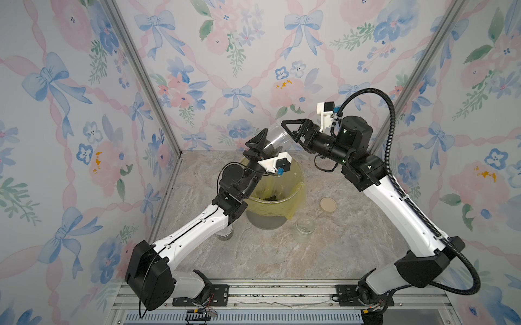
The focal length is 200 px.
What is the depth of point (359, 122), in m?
0.469
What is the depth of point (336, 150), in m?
0.526
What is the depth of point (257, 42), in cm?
81.8
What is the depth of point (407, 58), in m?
0.854
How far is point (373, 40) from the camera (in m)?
0.812
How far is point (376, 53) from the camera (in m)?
0.843
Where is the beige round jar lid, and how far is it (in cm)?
(328, 204), 99.4 cm
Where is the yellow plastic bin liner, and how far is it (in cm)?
(277, 196), 96.8 cm
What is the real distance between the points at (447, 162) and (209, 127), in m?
1.082
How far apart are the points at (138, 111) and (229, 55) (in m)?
0.465
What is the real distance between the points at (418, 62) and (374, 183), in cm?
76.0
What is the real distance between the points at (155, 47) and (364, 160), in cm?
89.5
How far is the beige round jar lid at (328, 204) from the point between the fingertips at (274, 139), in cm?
52.4
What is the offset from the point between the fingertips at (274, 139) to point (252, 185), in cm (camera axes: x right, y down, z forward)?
-6.5, 14.3, -5.5
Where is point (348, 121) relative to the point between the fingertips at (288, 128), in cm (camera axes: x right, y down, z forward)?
12.1, 1.7, -15.1
